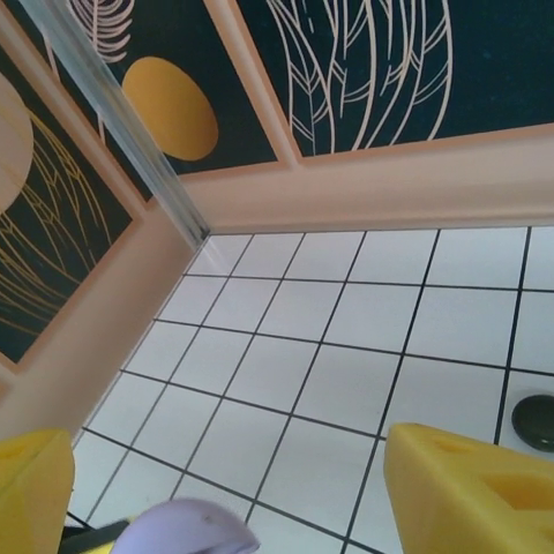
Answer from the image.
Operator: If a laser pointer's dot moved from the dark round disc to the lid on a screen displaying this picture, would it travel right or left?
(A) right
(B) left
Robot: B
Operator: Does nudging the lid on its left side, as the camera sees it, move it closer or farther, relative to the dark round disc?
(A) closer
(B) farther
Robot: A
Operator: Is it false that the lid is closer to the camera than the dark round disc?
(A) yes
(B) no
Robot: B
